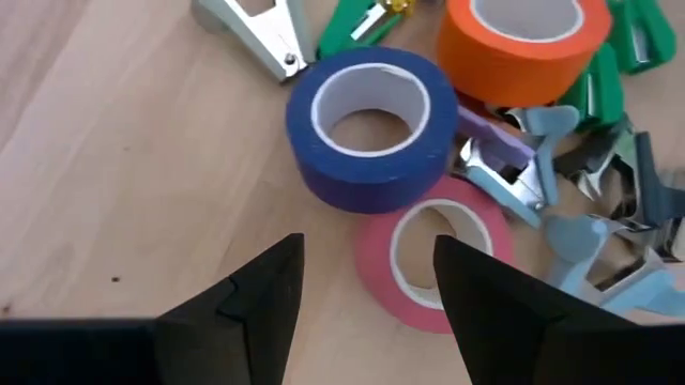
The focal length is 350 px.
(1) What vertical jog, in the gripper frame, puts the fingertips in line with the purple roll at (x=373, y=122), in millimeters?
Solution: up: 31
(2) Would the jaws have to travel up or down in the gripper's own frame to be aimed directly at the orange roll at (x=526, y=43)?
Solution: up
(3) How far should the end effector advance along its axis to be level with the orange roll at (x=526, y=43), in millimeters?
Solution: 40
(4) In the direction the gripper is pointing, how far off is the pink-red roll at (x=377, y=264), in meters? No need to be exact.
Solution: 0.02
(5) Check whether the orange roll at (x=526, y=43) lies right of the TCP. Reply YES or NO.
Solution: YES
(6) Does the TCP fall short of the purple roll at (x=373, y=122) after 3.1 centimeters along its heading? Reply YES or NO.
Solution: YES
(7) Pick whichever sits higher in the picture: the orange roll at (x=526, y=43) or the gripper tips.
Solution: the orange roll at (x=526, y=43)
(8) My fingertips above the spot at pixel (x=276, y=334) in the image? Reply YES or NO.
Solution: YES
